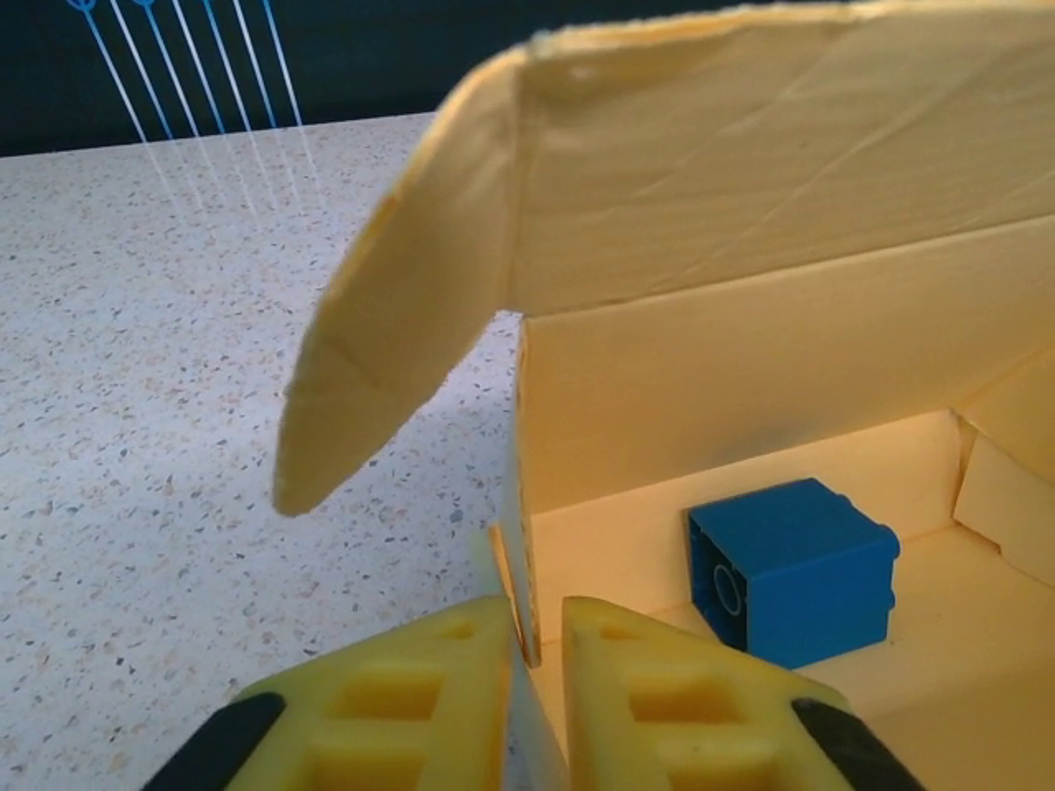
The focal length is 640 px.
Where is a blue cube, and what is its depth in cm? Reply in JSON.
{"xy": [793, 567], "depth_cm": 14.7}
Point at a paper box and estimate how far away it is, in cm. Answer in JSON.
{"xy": [764, 226], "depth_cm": 8.0}
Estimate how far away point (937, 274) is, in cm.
10.5
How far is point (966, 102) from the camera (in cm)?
6.8
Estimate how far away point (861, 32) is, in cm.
5.5
